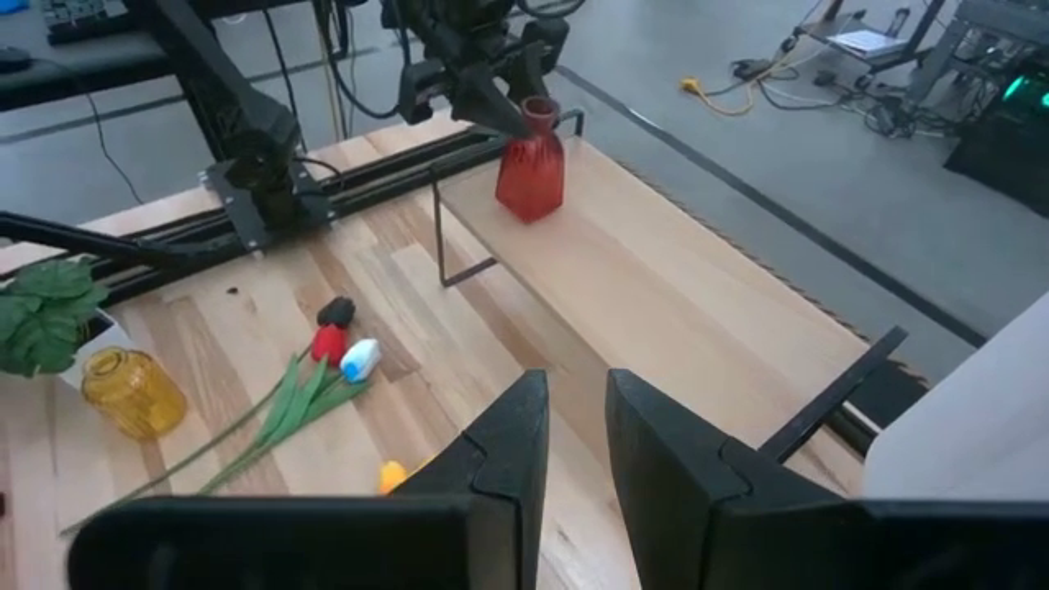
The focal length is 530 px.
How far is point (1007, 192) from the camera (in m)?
2.23
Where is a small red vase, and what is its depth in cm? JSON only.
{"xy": [530, 189], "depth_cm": 51.6}
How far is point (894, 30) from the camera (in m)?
2.86
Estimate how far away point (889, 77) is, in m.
2.83
